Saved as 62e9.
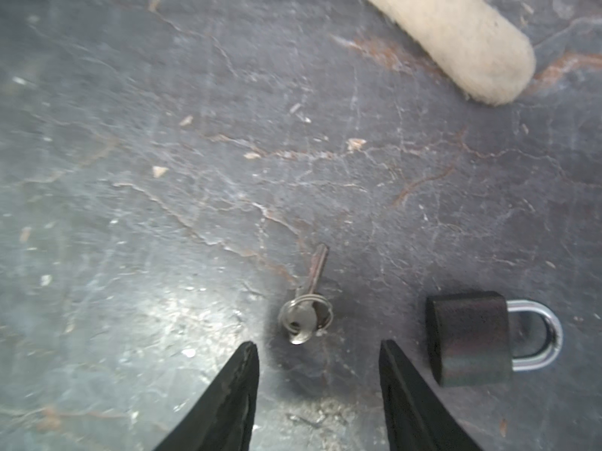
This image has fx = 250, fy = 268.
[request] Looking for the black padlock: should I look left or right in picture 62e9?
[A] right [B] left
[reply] [A] right
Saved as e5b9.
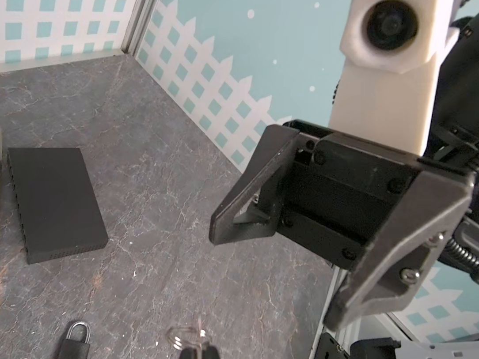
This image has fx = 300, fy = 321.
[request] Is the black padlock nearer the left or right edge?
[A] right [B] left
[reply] [B] left
